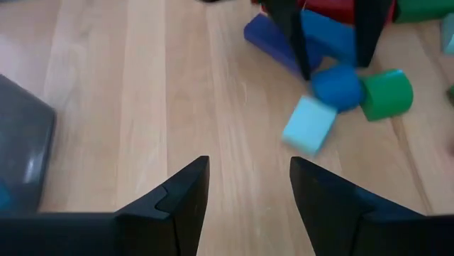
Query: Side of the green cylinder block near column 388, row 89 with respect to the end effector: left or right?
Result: right
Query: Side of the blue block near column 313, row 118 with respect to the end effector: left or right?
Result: right
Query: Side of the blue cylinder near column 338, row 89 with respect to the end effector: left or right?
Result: right
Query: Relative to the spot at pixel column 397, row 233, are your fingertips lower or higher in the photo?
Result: higher
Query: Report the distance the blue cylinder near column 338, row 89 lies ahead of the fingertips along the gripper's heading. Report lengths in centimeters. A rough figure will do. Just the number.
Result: 8
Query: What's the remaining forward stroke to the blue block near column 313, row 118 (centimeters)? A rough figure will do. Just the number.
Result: 7
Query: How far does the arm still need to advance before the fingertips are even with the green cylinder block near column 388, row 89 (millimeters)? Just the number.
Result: 77
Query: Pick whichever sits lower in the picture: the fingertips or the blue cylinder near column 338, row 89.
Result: the fingertips
